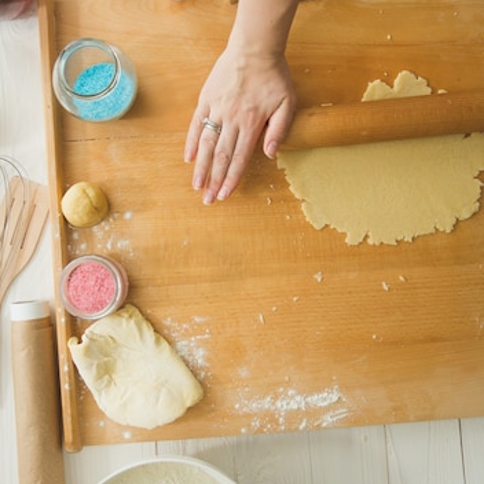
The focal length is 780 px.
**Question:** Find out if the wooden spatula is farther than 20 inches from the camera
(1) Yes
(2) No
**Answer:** (1) Yes

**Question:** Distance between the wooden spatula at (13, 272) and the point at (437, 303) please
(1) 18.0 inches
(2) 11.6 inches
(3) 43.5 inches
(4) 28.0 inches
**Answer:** (1) 18.0 inches

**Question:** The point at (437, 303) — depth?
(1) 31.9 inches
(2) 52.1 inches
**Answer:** (1) 31.9 inches

